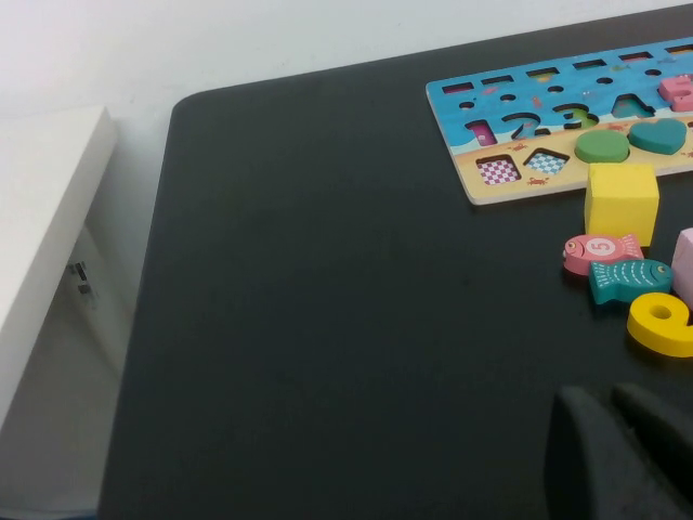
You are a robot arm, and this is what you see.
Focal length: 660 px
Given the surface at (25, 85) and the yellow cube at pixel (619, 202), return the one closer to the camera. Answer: The yellow cube at pixel (619, 202).
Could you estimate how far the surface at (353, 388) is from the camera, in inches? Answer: About 12.9 inches.
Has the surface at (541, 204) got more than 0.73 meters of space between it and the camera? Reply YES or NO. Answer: NO.
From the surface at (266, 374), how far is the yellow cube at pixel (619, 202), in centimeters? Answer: About 21.7 centimeters.
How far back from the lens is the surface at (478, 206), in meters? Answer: About 0.432 meters.
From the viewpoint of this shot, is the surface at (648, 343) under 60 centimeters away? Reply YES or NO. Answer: YES.
